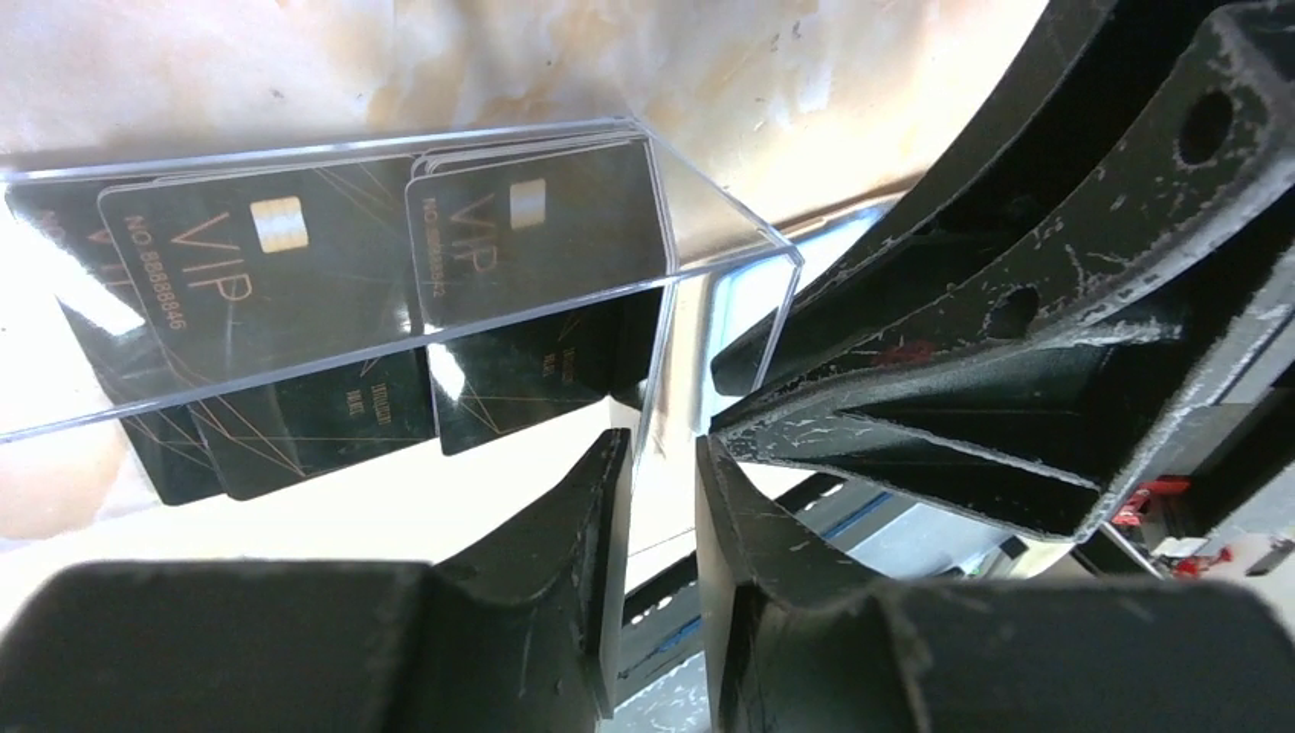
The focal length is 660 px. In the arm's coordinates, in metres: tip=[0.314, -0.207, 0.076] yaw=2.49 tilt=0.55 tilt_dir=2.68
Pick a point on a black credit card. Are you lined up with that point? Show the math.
Black credit card: at (263, 252)
Going straight down, the gripper lands at: (571, 337)
Error right in the image ≈ -0.059 m
Error up in the image ≈ 0.047 m
Image right, in the arm's axes = (cos(yaw), sin(yaw)) = (cos(2.49), sin(2.49)) = (-0.795, 0.606)
Image up, in the arm's axes = (-sin(yaw), cos(yaw)) = (-0.606, -0.795)
Move = error right · image right + error up · image up = -0.059 · (-0.795, 0.606) + 0.047 · (-0.606, -0.795) = (0.018, -0.073) m
Goal = tip + move = (0.314, -0.207) + (0.018, -0.073) = (0.332, -0.280) m
Distance to move = √(0.018² + (-0.073)²) = 0.075 m
Lined up (within 0.02 m)? 0.075 ≥ 0.02, so no
